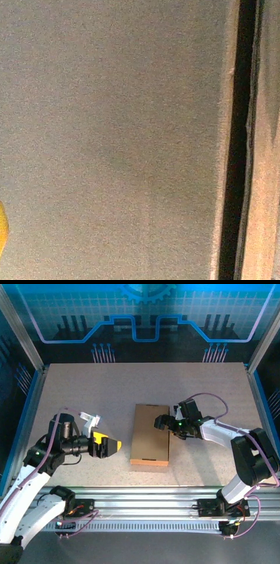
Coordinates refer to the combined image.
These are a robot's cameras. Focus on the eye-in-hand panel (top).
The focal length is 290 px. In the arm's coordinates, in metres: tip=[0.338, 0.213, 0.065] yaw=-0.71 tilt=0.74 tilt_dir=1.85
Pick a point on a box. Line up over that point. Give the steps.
Box: pixel (101, 105)
Going straight down, the gripper lands at: (196, 188)
Error right in the picture ≈ -0.044 m
Error up in the picture ≈ 0.032 m
Picture right, in the arm's axes = (cos(yaw), sin(yaw)) = (cos(-0.71), sin(-0.71)) = (0.758, -0.652)
Picture up, in the arm's axes = (-sin(yaw), cos(yaw)) = (0.652, 0.758)
Move = error right × picture right + error up × picture up = -0.044 × (0.758, -0.652) + 0.032 × (0.652, 0.758) = (-0.012, 0.053) m
New position = tip + move = (0.338, 0.213) + (-0.012, 0.053) = (0.326, 0.266) m
Length of the move = √((-0.012)² + 0.053²) = 0.054 m
Lined up before the move (within 0.02 m)? 0.054 ≥ 0.02, so no
